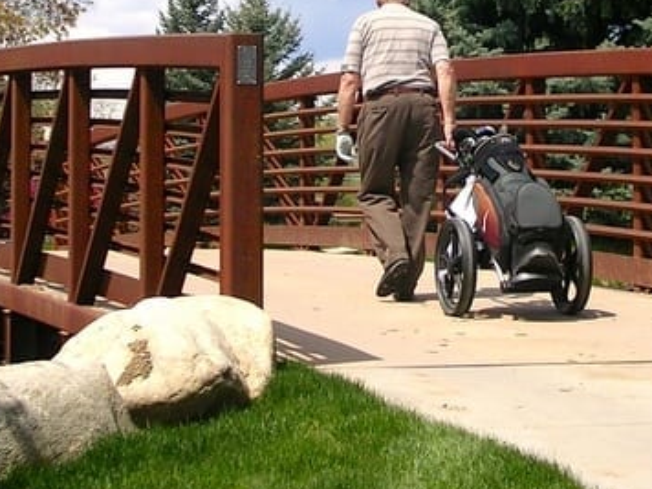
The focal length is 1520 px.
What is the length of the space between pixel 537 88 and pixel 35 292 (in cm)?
679

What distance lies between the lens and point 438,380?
666cm

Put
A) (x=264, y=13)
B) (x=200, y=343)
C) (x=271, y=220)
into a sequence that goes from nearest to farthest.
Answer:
(x=200, y=343) → (x=271, y=220) → (x=264, y=13)

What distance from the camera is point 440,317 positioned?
8.70 meters

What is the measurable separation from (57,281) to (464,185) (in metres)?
3.05

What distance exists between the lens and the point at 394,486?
4871 millimetres

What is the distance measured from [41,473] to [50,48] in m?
4.50

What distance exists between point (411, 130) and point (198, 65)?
229 centimetres

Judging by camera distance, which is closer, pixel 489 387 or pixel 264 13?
pixel 489 387

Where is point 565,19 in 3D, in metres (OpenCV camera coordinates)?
(2.54, -2.39, 16.02)

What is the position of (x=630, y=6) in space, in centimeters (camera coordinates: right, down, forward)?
(328, -256, 1617)

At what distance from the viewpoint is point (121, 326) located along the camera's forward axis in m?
6.04

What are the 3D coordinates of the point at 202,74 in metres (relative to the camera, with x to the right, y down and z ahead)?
(-2.55, -3.52, 31.44)

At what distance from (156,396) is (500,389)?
152 centimetres

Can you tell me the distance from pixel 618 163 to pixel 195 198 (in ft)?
26.6

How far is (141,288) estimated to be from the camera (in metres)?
8.18

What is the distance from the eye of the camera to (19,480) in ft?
17.7

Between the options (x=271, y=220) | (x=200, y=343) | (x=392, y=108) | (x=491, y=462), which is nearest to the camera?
(x=491, y=462)

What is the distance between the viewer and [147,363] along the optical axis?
19.3 ft

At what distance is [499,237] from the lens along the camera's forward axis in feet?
27.4

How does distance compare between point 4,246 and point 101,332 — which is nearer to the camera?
point 101,332

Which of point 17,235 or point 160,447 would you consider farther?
point 17,235

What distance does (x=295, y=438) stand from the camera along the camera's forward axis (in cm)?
550
